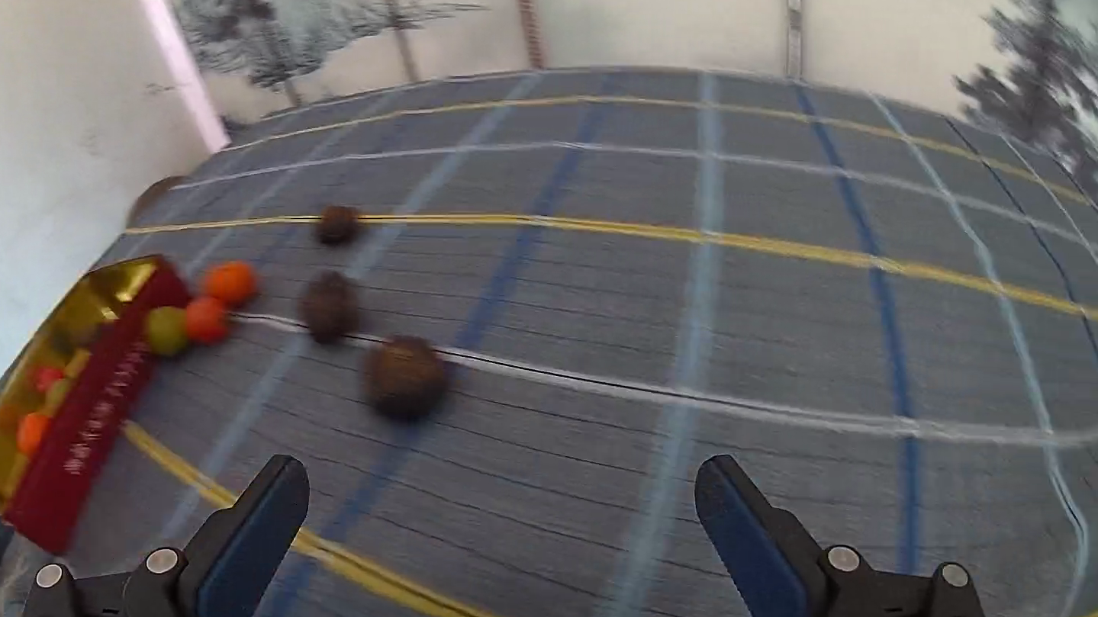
- In the wrist camera image, does the orange at pixel column 230, row 283 need to be moved right or left to be at the dark brown fruit at pixel column 404, row 372?
- Right.
- Is the dark brown fruit at pixel column 404, row 372 narrow enough to fit in a gripper that opens to 3 in? Yes or no?
- Yes.
